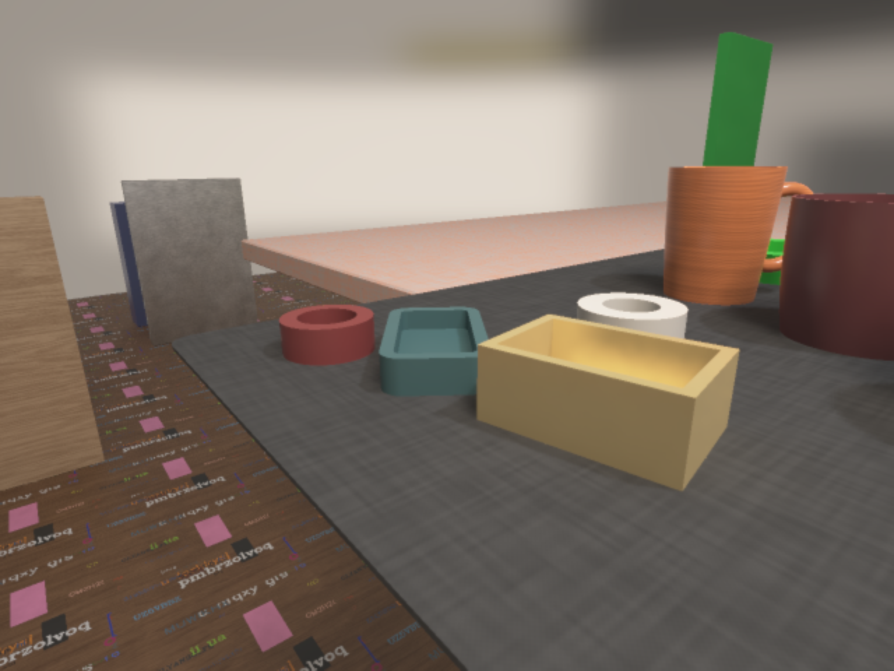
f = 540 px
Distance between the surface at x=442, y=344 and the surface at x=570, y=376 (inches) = 4.3
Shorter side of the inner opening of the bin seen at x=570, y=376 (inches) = 1.7
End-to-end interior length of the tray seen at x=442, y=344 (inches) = 2.8
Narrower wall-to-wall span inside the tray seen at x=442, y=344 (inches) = 1.5
